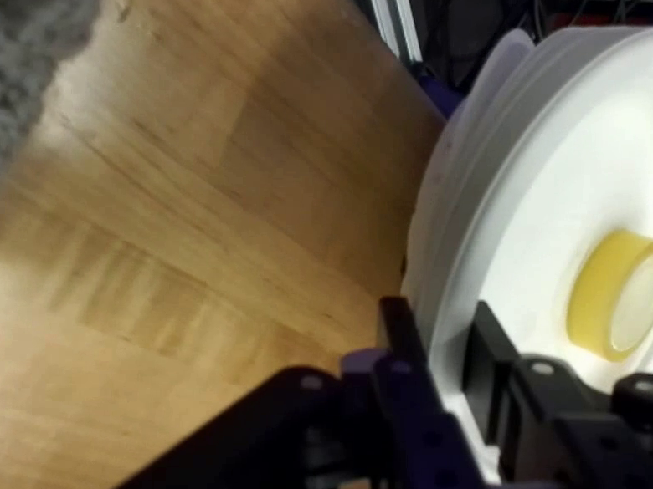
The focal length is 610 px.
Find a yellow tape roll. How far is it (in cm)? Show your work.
Location: (616, 296)
Edges: (590, 351), (646, 237)
Size in the image = √((646 - 590)² + (351 - 237)²) = 127 px
Physical size ≈ 4.4 cm
Distance from the camera = focal length · physical size / size in the image = 610 · 4.4 / 127 = 21.1 cm
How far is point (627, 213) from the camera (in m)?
0.214
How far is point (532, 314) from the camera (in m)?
0.207
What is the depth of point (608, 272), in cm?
20.7
